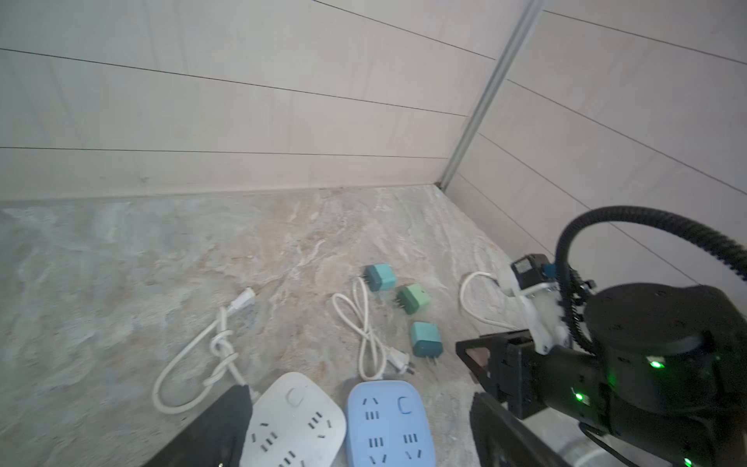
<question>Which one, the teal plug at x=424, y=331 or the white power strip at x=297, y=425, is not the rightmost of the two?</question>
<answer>The white power strip</answer>
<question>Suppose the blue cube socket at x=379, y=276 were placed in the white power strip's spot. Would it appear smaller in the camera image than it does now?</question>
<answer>No</answer>
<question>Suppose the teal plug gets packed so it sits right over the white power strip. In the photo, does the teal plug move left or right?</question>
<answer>Left</answer>
